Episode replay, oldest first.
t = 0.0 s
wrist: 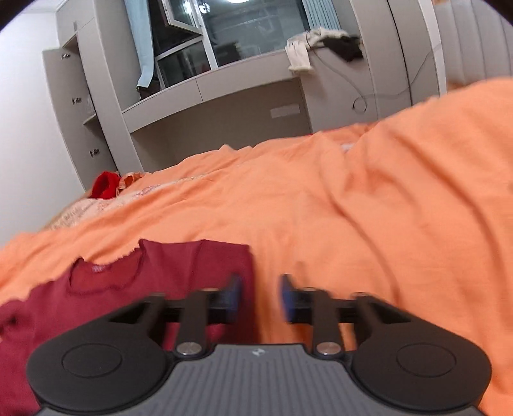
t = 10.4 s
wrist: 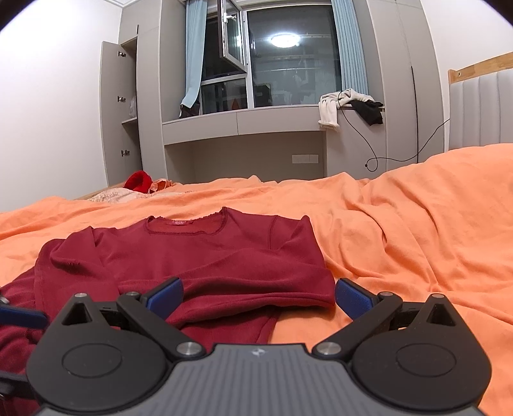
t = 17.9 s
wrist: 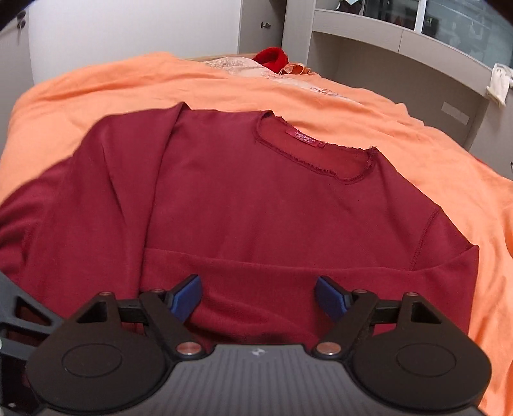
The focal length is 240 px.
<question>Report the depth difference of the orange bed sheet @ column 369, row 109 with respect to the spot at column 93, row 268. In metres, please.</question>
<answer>0.30 m</answer>
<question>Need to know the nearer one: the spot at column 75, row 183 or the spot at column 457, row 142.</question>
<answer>The spot at column 75, row 183</answer>
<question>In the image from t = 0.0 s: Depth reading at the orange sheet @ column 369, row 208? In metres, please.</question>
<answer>0.19 m</answer>
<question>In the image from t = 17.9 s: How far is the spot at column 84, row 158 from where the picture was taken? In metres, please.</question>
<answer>0.22 m</answer>
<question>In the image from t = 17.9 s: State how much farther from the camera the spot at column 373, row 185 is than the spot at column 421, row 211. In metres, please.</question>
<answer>0.04 m</answer>
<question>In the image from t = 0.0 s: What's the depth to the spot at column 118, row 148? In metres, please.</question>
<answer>1.69 m</answer>
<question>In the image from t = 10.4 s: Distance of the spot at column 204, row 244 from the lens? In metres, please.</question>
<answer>0.37 m</answer>
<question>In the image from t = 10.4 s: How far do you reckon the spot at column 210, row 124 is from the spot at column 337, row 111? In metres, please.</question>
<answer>0.99 m</answer>
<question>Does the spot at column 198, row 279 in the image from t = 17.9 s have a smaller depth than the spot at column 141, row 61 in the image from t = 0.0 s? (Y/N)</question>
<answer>Y</answer>
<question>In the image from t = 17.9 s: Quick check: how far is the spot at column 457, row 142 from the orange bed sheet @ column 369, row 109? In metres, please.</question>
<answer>1.73 m</answer>
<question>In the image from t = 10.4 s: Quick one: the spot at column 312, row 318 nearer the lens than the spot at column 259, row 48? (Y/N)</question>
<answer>Y</answer>
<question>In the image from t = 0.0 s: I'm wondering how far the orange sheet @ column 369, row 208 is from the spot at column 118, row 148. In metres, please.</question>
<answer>2.08 m</answer>
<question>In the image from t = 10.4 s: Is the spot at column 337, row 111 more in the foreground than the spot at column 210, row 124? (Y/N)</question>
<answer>Y</answer>
